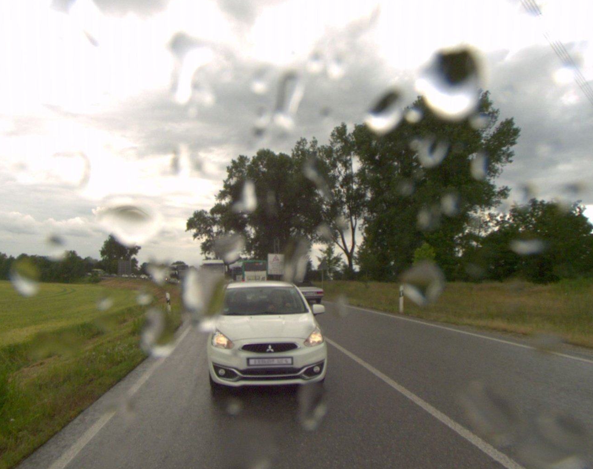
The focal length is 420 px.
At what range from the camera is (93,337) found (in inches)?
649

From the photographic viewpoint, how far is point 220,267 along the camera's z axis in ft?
150

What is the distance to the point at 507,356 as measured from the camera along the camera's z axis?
864cm

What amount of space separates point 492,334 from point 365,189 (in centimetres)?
6993

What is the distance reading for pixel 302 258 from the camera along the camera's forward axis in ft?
210

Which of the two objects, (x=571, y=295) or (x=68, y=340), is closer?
(x=68, y=340)

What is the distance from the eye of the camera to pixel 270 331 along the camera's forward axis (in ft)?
18.6

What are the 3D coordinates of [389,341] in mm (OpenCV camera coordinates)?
(2221, 2677, 10535)

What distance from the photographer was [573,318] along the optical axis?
48.4ft

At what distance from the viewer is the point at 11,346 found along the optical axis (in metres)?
11.1

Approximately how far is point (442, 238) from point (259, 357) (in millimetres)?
60729

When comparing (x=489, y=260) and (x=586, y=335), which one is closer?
(x=586, y=335)

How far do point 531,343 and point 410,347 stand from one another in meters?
2.88

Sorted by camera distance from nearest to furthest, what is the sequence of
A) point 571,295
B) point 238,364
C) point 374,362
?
point 238,364
point 374,362
point 571,295

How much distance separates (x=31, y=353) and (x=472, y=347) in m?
11.8

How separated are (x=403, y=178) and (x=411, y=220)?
713 centimetres

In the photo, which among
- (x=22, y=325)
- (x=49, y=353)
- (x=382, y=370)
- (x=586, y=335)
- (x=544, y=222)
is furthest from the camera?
(x=544, y=222)

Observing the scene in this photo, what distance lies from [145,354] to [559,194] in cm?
6249

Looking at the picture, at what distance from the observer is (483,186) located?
62056 millimetres

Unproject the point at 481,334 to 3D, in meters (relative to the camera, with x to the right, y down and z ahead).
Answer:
(4.85, 2.72, 11.75)

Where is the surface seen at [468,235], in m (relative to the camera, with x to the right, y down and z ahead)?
(23.07, 0.53, 61.91)

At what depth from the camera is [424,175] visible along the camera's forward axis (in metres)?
65.4
